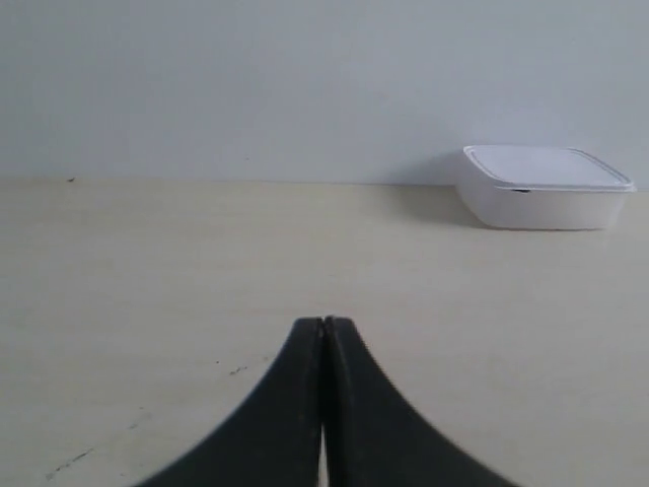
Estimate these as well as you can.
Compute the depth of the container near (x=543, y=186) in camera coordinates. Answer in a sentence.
I'd say 22.5in.
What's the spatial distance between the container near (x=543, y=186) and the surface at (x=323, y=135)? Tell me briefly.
approx 10.8in
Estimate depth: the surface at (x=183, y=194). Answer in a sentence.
The camera is 25.3in from the surface at (x=183, y=194).
